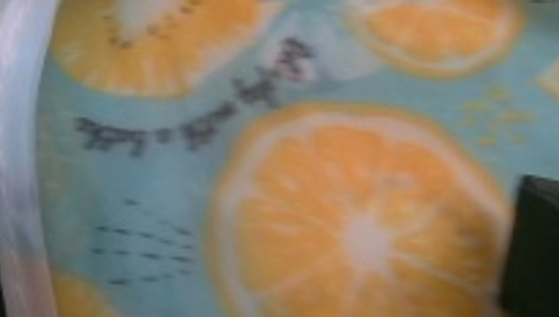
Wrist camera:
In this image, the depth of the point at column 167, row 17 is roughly 10.8 centimeters.
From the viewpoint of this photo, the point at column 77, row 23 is 10.6 centimeters away.
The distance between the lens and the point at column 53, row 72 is 10.2 centimeters.
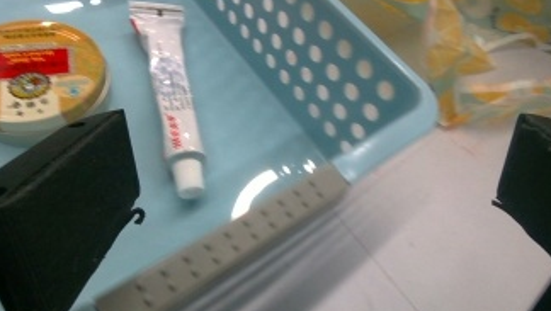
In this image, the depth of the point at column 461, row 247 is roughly 21.5 centimeters.
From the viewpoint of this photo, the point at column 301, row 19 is 19.4 centimeters away.
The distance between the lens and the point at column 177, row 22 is 24.7 centimeters.
